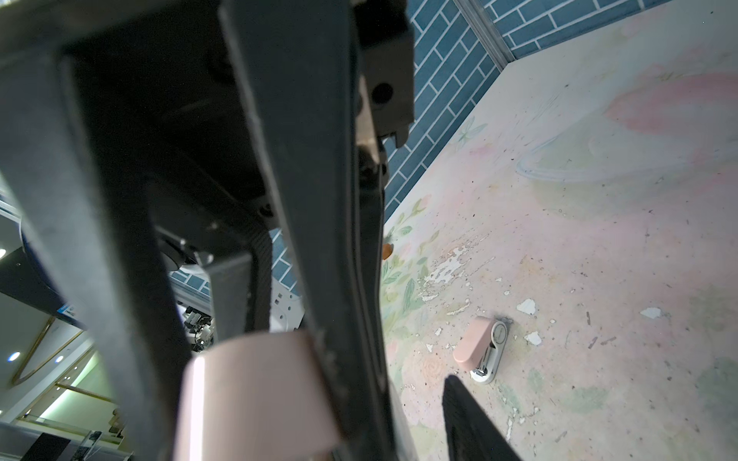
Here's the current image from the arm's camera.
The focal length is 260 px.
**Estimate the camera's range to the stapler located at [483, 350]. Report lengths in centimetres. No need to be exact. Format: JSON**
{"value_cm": 28}

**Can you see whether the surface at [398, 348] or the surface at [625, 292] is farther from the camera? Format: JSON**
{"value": "surface at [398, 348]"}

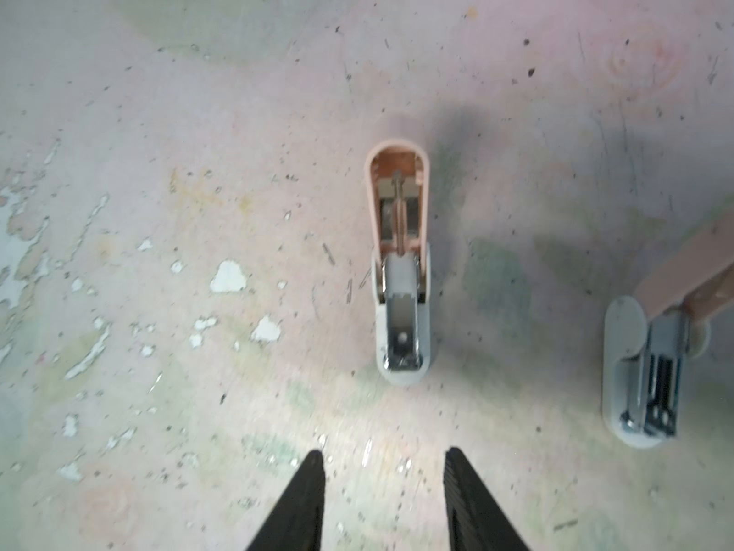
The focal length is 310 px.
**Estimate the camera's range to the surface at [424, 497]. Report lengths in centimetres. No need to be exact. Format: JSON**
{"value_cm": 16}

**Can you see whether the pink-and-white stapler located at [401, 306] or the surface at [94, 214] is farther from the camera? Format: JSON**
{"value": "surface at [94, 214]"}

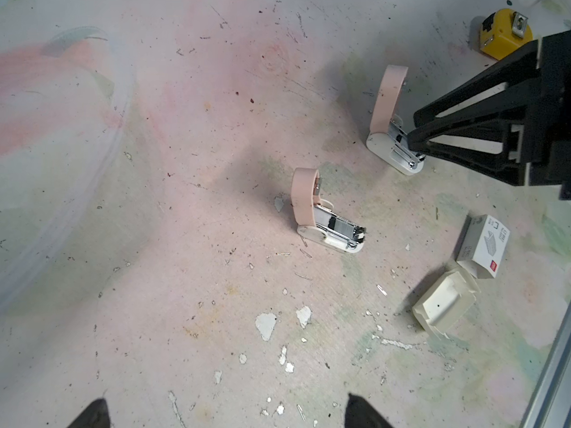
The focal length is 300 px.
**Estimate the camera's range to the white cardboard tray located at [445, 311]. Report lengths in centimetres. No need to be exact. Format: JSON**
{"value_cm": 31}

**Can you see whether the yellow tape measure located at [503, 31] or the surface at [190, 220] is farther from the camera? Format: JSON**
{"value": "yellow tape measure located at [503, 31]"}

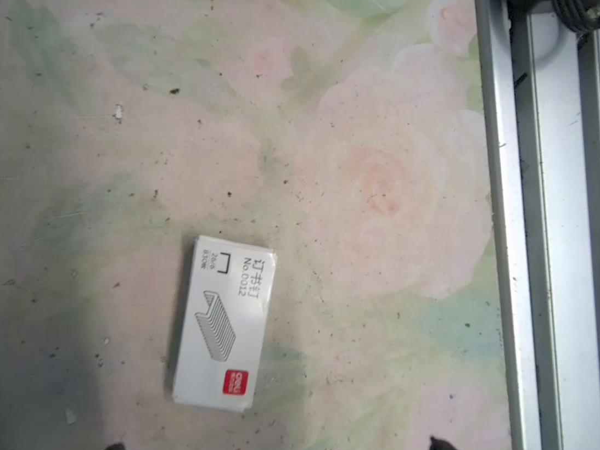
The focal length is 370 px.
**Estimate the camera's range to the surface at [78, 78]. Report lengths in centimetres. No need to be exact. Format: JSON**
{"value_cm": 14}

